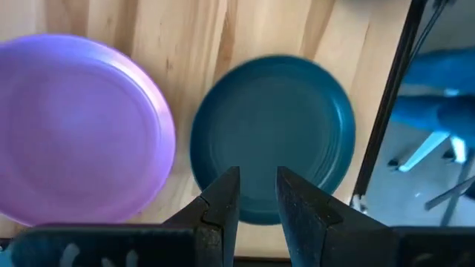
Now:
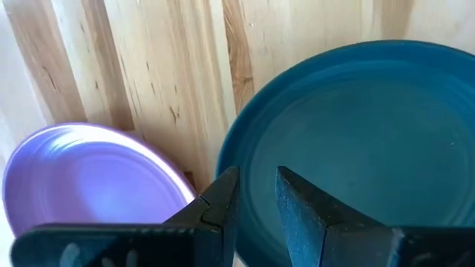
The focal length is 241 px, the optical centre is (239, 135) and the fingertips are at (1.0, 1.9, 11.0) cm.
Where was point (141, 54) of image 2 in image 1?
[159, 11]
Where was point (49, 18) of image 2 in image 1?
out of view
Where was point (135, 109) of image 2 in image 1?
[137, 50]
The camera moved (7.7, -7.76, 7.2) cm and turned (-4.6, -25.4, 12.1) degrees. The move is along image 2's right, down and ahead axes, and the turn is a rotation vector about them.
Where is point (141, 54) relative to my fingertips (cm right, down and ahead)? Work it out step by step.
Match in image 1: (159, 11)
Lens distortion: small
With the camera's turn undone = (159, 11) rotated by (4.6, 25.4, -12.1) degrees = (242, 3)
Disparity in x = 242 - 141 = 101 px
Pixels from centre = 242 - 239 = 3 px
Depth = (focal length * move right - pixels from centre * move ahead) / disparity = (241 * 7.7 - 3 * 7.2) / 101 = (1855.7 - 21.6) / 101 = 1834.1 / 101 = 18.2 cm
Right of the camera = (x - centre x) * depth / focal length = (141 - 239) * 18.2 / 241 = -7.4 cm
Down from the camera = (y - centre y) * depth / focal length = (54 - 135) * 18.2 / 241 = -6.1 cm
Offset = (right, down, depth) - fingertips = (-7.4, -6.1, 18.2) - (1.0, 1.9, 11.0) = (-8.4, -8.0, 7.2) cm
Between the fingers? no
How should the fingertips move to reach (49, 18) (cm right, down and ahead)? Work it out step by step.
Match in image 1: out of view, so can't triangulate
Estimated depth: about 18.8 cm
Right of the camera: about -15.0 cm
Down from the camera: about -9.3 cm
Offset = (right, down, depth) - fingertips = (-15.0, -9.3, 18.8) - (1.0, 1.9, 11.0) = (-16.0, -11.2, 7.8) cm
Between the fingers? no
